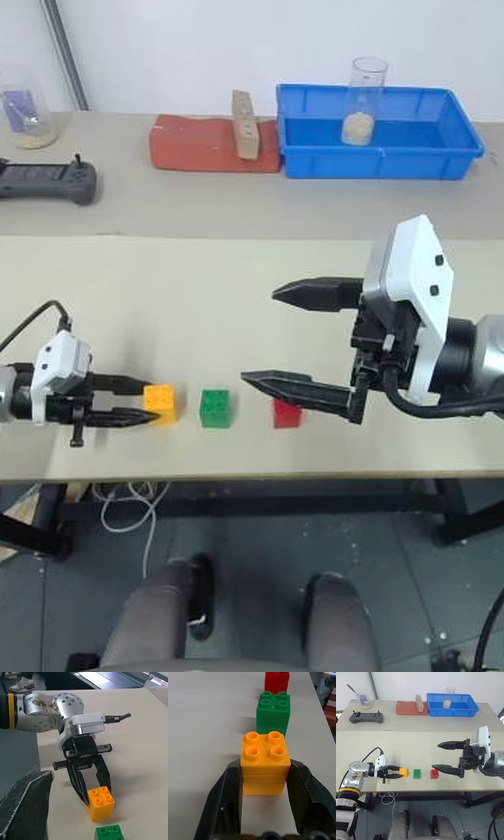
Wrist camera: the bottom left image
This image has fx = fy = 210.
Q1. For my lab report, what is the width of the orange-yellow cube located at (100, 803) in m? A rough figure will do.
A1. 0.04

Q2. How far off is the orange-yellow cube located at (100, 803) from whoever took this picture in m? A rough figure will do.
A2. 0.28

